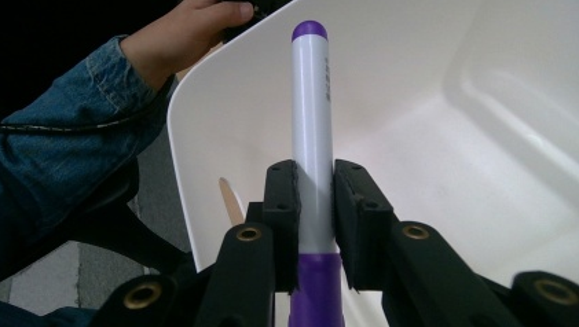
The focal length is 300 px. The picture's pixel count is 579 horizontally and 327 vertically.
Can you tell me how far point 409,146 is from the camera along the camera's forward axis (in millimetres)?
259

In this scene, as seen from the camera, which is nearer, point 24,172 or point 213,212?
point 213,212

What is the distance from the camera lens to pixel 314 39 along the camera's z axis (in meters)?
0.115

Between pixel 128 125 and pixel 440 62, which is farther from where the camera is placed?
pixel 128 125

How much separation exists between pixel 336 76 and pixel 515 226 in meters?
0.164

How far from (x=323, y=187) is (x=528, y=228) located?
0.193m

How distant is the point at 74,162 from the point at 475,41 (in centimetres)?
39.7

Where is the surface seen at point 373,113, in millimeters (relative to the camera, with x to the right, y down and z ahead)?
(74, -44, 262)

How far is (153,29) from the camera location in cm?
28.9

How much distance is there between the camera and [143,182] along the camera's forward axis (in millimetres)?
1201

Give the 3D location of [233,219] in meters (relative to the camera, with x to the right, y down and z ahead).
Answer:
(-0.031, 0.031, 0.166)

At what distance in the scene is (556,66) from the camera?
0.213 metres

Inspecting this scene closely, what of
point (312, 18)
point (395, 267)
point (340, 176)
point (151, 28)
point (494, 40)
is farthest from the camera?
point (151, 28)

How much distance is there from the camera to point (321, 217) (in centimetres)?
9.2

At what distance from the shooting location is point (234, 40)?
0.168m

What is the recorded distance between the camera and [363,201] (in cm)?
7.4

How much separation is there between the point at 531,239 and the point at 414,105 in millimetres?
134

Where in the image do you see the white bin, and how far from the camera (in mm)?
(479, 136), 242 mm

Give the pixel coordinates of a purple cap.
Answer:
[317, 289]
